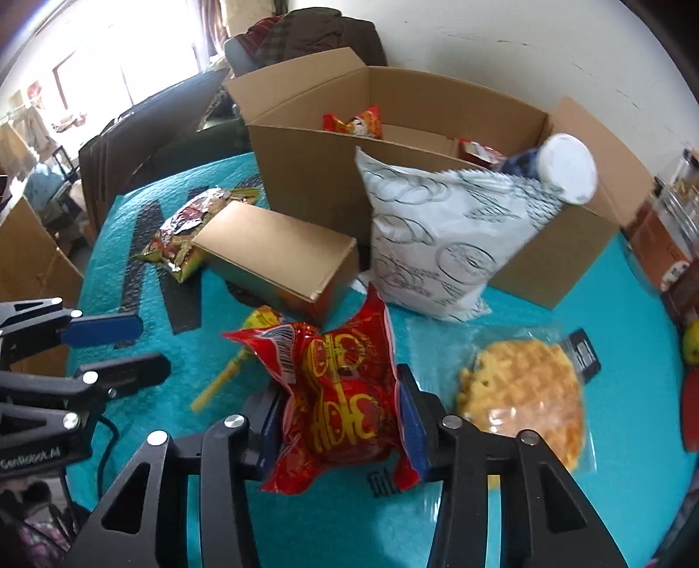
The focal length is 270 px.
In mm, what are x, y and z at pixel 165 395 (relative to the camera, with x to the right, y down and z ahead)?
(-111, 60, 131)

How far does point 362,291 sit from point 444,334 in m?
0.056

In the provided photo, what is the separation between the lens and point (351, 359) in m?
0.111

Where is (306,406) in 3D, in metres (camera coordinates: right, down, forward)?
(-0.016, 0.045, 0.105)

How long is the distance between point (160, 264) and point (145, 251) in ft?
0.059

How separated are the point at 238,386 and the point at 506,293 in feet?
0.588

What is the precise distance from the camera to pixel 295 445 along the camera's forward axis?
9.6 cm

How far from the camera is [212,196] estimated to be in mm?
182

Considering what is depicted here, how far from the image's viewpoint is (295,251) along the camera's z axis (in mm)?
137

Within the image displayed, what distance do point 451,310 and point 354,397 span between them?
2.59 inches

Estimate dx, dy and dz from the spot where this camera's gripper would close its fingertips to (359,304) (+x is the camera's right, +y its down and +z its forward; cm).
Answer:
(0.8, -3.3, 3.2)

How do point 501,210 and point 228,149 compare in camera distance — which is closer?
point 501,210

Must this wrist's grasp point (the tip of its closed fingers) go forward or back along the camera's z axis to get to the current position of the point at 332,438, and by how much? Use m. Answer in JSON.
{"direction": "back", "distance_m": 0.035}

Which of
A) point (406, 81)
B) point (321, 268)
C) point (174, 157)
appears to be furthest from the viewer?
point (174, 157)

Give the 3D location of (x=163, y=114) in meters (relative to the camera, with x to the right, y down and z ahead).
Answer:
(-0.578, -0.587, 0.559)

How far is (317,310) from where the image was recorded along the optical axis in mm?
129

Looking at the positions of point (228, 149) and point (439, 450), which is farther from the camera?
point (228, 149)

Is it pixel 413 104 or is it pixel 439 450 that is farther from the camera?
pixel 413 104

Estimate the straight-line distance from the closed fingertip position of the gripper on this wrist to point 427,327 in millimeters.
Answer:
55

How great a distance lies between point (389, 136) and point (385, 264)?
0.238 meters

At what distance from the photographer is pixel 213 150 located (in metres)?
0.741

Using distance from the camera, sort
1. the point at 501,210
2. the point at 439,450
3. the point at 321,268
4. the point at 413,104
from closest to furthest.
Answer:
the point at 439,450
the point at 501,210
the point at 321,268
the point at 413,104

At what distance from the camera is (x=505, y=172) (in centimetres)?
13.0

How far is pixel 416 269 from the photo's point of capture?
0.376ft

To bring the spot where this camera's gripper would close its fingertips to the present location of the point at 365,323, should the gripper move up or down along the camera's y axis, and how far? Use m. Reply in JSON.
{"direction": "up", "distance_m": 0.025}

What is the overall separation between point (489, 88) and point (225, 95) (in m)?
1.611

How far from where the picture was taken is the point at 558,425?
0.289ft
